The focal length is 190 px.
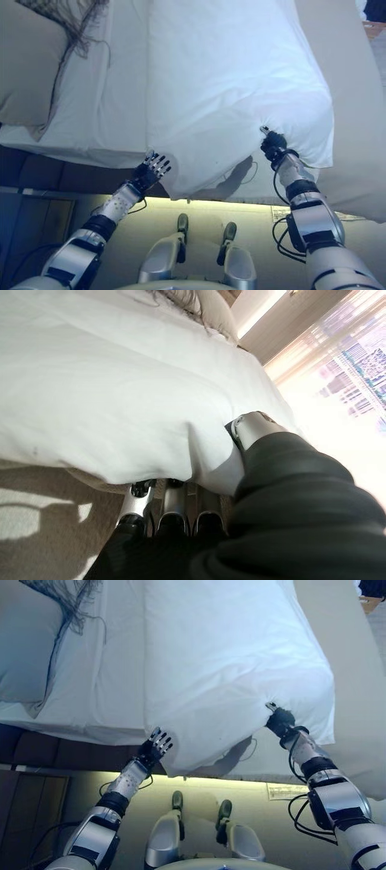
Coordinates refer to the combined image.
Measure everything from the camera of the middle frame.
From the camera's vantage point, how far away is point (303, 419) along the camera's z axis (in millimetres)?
2576

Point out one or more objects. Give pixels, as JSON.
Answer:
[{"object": "white cloth", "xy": [121, 405]}]
